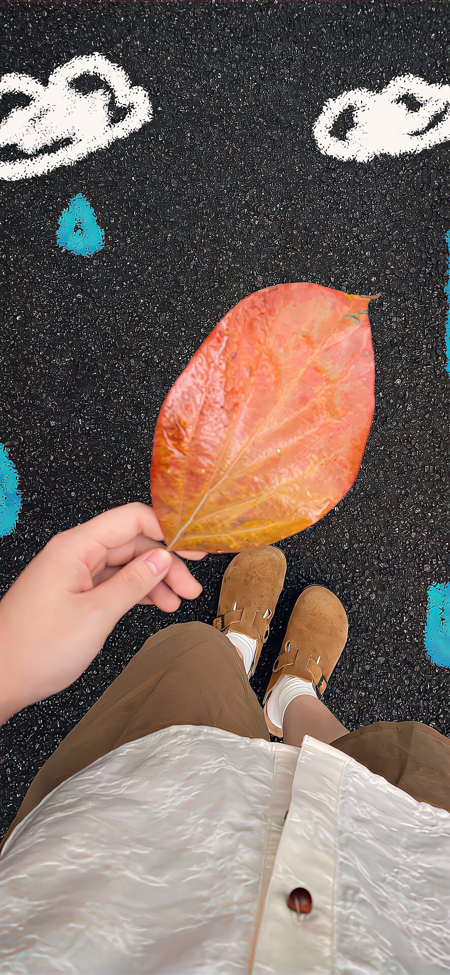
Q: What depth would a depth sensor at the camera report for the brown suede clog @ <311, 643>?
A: Roughly 34.6 inches
